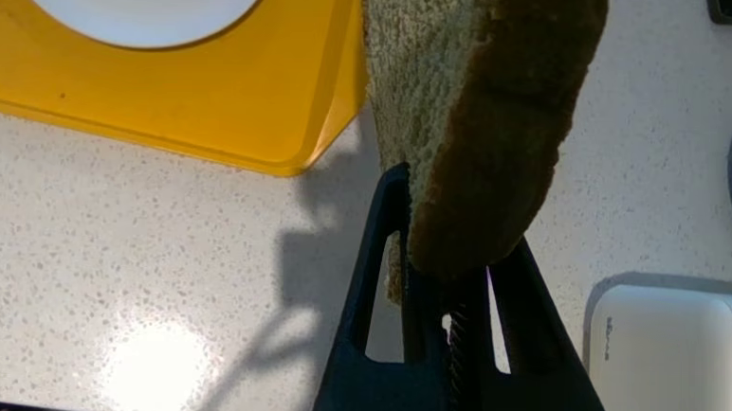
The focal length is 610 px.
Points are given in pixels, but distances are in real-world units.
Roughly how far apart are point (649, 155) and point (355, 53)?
0.930ft

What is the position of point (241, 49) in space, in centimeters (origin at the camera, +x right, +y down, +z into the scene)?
(-9.6, -11.9, 46.8)

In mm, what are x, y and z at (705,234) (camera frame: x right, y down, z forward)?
(296, 25, 522)

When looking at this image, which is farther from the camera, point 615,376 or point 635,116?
point 635,116

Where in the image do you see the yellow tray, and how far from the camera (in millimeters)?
(53,89), 441 millimeters

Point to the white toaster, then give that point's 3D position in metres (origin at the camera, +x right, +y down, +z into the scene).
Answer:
(725,402), at (0.219, 0.120, 0.361)

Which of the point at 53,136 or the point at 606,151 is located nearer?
the point at 53,136

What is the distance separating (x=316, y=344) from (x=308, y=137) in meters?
0.157

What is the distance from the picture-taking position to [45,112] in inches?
17.12

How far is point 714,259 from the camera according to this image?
51.8cm

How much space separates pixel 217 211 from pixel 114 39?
143 millimetres

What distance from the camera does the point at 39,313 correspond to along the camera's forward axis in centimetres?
42.3

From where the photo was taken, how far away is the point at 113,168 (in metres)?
0.445

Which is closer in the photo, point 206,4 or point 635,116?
point 206,4

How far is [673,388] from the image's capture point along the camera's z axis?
0.404 metres

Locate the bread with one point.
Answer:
(479, 51)

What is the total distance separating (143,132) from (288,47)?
12.7 cm

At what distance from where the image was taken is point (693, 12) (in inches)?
22.64

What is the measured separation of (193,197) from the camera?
456 mm

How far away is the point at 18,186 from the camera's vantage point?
0.430 metres
